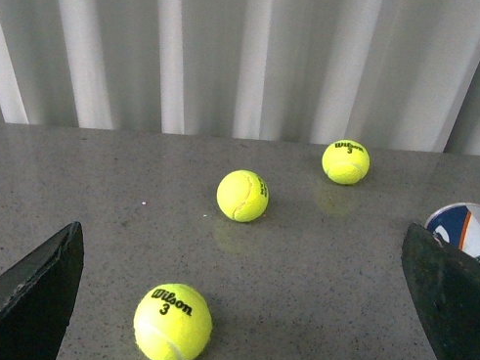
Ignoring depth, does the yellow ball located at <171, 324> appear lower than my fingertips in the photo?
yes

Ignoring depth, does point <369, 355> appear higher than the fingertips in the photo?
no

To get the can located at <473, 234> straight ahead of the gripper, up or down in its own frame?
down

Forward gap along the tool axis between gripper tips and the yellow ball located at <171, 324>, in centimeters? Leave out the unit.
13.1

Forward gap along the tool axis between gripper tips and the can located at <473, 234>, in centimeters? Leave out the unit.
19.4

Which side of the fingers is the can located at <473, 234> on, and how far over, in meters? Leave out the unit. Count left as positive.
-0.239

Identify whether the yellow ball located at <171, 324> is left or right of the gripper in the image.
left

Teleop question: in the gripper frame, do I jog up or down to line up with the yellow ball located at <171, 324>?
down

